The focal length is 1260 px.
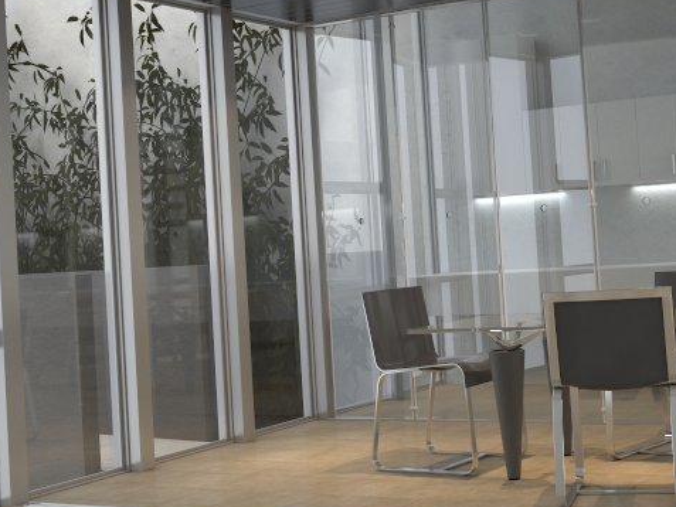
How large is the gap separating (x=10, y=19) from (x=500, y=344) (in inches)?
119

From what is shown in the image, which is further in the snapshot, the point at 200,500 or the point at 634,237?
the point at 634,237

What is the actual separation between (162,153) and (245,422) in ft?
5.69

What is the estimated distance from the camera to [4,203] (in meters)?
6.36

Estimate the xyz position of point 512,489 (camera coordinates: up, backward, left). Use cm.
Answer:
(-109, -582, -81)

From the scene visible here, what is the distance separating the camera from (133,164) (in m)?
7.14

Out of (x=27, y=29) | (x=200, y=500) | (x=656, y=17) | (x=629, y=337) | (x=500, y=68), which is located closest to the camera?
(x=629, y=337)

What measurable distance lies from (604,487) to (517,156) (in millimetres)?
2690

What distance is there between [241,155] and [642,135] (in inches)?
101

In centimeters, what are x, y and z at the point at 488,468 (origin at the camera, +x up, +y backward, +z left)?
(-109, -640, -76)

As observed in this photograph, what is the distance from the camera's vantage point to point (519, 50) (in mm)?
7749

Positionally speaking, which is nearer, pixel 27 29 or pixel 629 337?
pixel 629 337

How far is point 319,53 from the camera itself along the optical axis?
8.59 meters

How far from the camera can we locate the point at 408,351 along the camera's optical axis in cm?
680

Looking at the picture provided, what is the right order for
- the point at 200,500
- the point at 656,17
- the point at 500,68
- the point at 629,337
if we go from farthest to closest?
the point at 500,68, the point at 656,17, the point at 200,500, the point at 629,337

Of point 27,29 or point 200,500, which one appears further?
point 27,29

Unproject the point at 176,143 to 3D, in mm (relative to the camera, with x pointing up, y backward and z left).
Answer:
(660, -7618, 960)

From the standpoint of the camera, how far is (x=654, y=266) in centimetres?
732

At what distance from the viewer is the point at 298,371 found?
856cm

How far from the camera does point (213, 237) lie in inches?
310

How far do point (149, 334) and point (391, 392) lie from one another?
1.79m

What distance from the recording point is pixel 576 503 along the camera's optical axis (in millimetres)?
5419

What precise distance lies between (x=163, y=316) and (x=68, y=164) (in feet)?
3.64
